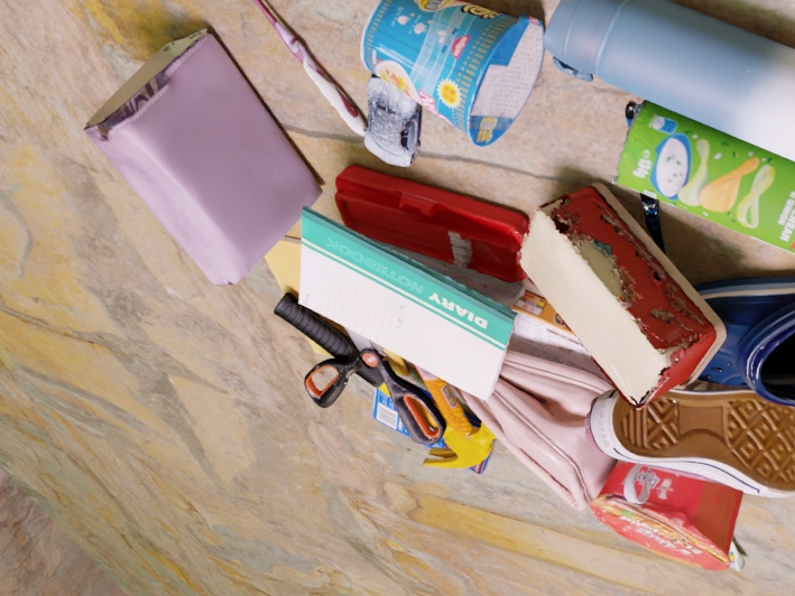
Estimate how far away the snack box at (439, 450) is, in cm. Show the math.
Edges: (371, 415), (489, 458)
Real size ≈ 15.4 cm
Size in the image = √((489 - 371)² + (458 - 415)²) = 126 px
Focal length ≈ 1030 px
Depth = focal length · real size / size in the image = 1030 · 15.4 / 126 = 125.9 cm
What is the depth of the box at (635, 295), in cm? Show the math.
Edges: (546, 202), (689, 381)
Real size ≈ 18.0 cm
Size in the image = √((689 - 546)² + (381 - 202)²) = 229 px
Depth = focal length · real size / size in the image = 1030 · 18.0 / 229 = 81.0 cm
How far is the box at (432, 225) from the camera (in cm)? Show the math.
Edges: (333, 197), (519, 259)
Real size ≈ 18.0 cm
Size in the image = √((519 - 333)² + (259 - 197)²) = 196 px
Depth = focal length · real size / size in the image = 1030 · 18.0 / 196 = 94.6 cm
